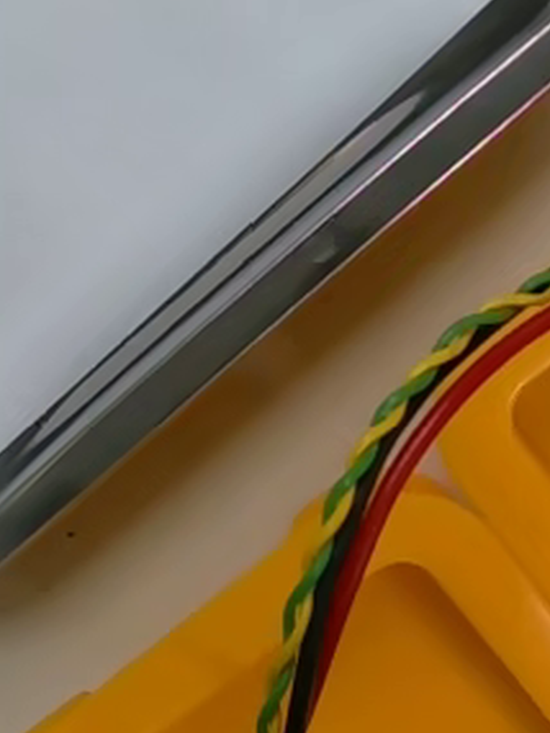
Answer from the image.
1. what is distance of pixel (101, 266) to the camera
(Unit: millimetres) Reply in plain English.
The distance from the camera to pixel (101, 266) is 267 millimetres.
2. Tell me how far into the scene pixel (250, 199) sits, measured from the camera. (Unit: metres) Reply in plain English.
Pixel (250, 199) sits 0.263 metres from the camera.
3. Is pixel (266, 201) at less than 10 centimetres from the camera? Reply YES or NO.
NO.
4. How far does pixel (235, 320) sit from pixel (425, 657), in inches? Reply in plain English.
Pixel (235, 320) lies at a distance from pixel (425, 657) of about 4.2 inches.
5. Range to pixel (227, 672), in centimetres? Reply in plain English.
The z-distance from the camera to pixel (227, 672) is 20.8 centimetres.
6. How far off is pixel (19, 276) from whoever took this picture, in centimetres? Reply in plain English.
The distance between the lens and pixel (19, 276) is 26.9 centimetres.
